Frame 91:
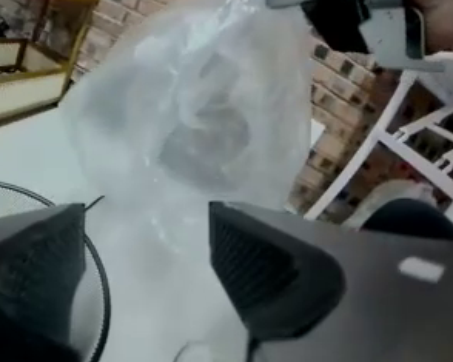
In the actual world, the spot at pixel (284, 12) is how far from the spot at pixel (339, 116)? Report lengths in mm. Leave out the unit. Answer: 639
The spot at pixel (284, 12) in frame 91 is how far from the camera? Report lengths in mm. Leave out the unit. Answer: 201
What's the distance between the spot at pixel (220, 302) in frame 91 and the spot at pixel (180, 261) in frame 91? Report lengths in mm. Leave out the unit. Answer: 142
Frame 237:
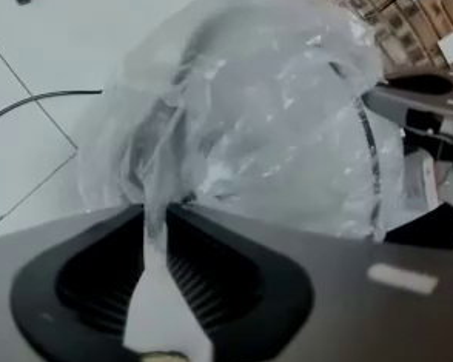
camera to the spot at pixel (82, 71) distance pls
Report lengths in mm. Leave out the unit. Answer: 299
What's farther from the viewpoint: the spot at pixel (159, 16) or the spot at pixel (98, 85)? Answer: spot at pixel (159, 16)
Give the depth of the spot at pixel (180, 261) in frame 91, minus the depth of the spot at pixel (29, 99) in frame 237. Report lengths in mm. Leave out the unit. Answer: 384
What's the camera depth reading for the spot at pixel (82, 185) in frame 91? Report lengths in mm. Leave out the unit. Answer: 574
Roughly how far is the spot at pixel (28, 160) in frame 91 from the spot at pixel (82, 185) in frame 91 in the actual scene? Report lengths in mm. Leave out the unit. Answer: 167
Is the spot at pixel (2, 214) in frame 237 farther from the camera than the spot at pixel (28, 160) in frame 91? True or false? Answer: false
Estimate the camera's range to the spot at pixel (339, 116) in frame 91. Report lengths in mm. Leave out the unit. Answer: 761
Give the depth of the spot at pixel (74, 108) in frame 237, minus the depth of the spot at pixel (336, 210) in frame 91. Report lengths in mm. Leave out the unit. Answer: -671
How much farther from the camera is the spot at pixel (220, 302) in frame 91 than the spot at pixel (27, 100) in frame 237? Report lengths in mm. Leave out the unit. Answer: 361
